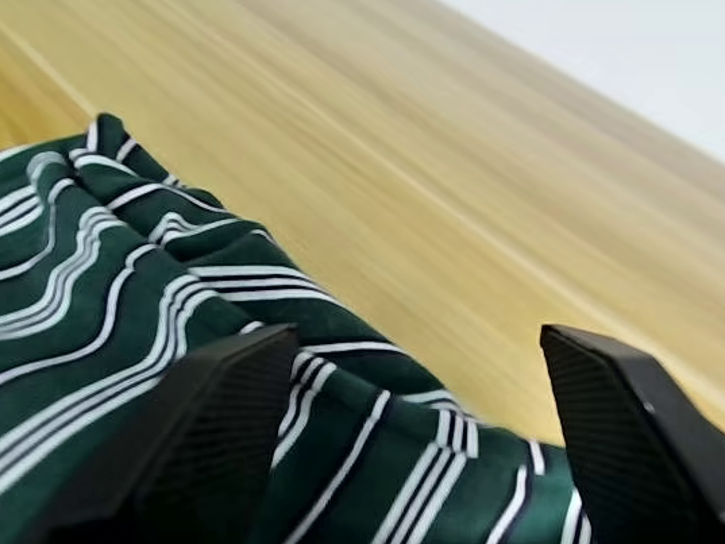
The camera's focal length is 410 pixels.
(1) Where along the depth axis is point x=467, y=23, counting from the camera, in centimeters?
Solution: Around 47.9 centimeters.
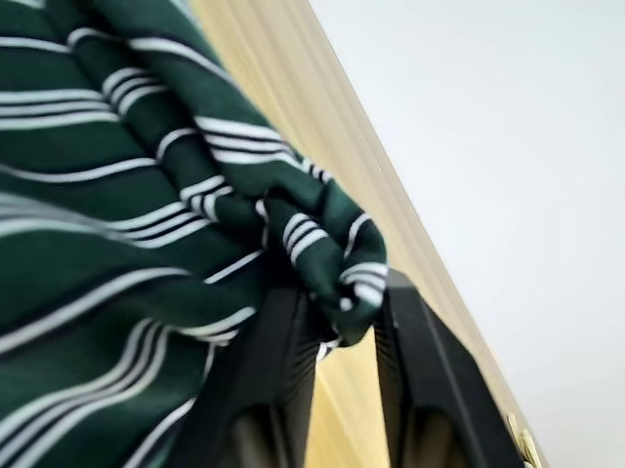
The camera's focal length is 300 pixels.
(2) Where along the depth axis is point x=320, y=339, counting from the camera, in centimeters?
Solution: Around 7.5 centimeters.
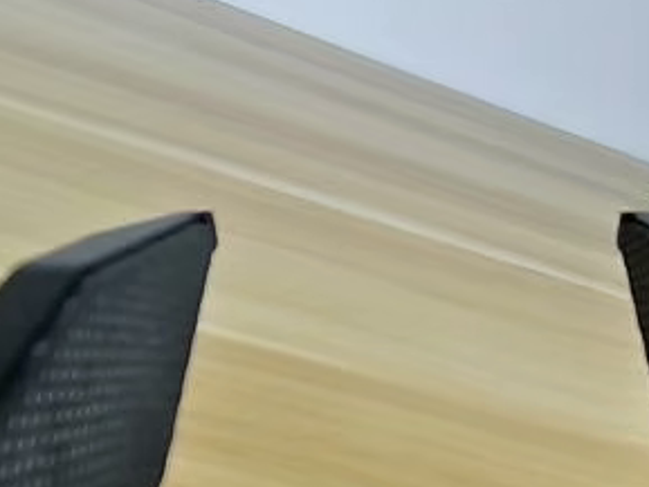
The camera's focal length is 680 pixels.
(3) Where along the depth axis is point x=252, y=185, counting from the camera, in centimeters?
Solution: Around 30.1 centimeters.
